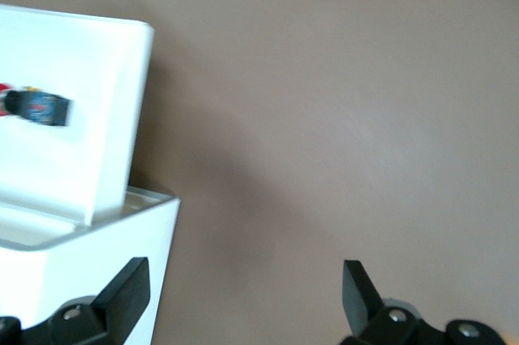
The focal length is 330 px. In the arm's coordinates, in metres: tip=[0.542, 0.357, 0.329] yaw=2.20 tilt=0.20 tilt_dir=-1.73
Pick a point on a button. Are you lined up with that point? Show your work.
Button: pixel (34, 105)
Going straight down, the gripper lands at: (293, 192)
Gap right in the picture ~ -0.272 m
Gap up in the picture ~ 0.116 m
Picture right, in the arm's axes = (cos(yaw), sin(yaw)) = (cos(2.20), sin(2.20)) = (-0.589, 0.808)
Picture up, in the arm's axes = (-sin(yaw), cos(yaw)) = (-0.808, -0.589)
Move = gap right * picture right + gap up * picture up = -0.272 * (-0.589, 0.808) + 0.116 * (-0.808, -0.589) = (0.066, -0.288) m
Goal = tip + move = (0.542, 0.357) + (0.066, -0.288) = (0.608, 0.069) m
Length of the move = sqrt(0.066**2 + (-0.288)**2) = 0.295 m
Lined up (within 0.02 m)? 0.295 >= 0.02, so no
